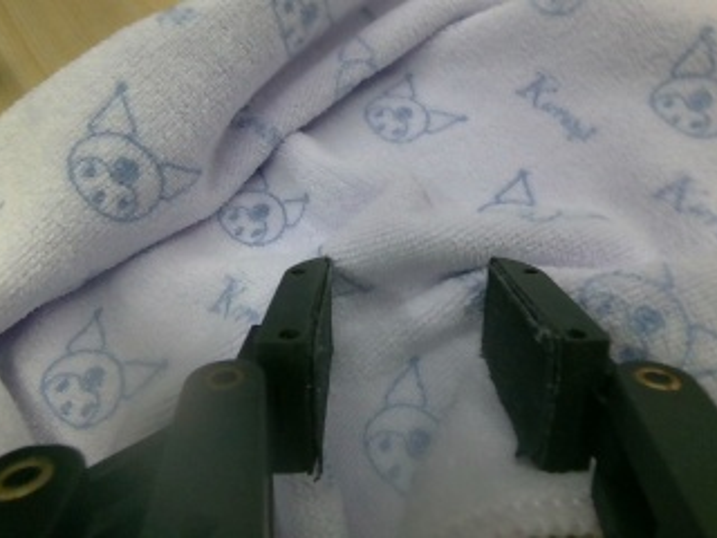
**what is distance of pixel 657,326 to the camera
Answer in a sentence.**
Pixel 657,326 sits about 88 mm away.

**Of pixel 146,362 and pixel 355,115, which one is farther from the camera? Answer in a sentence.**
That's pixel 355,115.

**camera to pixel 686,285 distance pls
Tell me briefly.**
89 mm or so.

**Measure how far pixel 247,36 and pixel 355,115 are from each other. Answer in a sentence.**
I'd say 40 mm.

